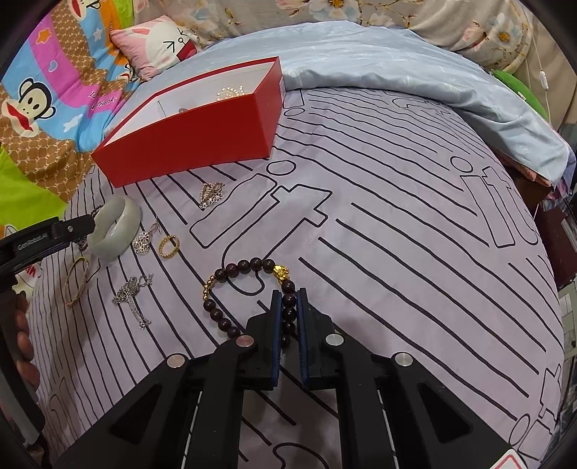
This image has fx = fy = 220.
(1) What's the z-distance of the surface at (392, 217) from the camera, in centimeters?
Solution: Maybe 14.4 cm.
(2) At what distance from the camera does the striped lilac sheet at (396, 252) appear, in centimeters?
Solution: It's roughly 13.0 cm from the lens.
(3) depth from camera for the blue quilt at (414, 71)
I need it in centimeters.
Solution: Approximately 26.1 cm.
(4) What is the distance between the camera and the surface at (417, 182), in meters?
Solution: That's 0.157 m.
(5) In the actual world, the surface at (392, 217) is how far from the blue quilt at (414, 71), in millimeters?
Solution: Best guess: 342 mm.
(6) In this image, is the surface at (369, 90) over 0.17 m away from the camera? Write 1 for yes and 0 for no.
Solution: 1
